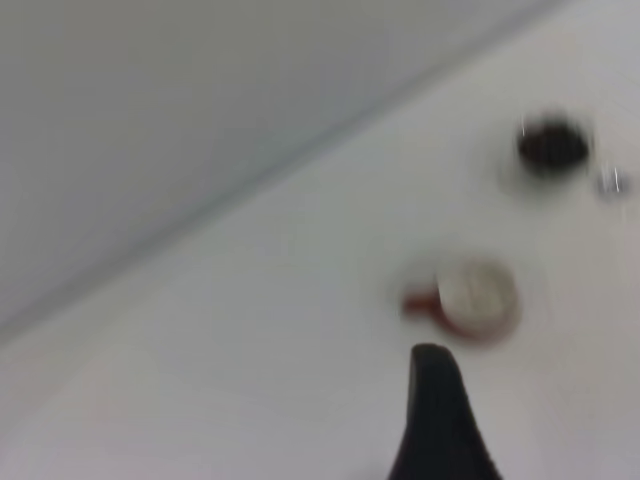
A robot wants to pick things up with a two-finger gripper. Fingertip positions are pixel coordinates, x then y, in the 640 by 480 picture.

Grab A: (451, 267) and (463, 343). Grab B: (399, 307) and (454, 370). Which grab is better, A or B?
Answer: A

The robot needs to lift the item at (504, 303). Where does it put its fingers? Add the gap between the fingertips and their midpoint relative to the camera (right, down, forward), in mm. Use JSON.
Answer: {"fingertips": [[454, 263], [459, 343]], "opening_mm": 90, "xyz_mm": [140, 59, 660]}

